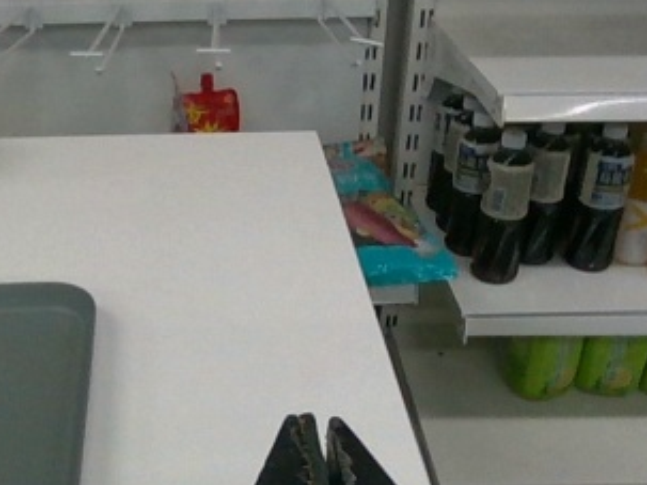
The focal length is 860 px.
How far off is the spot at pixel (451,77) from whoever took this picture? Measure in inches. 46.5
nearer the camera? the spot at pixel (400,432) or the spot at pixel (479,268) spot at pixel (400,432)
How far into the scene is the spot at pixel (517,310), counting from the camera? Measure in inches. 44.9
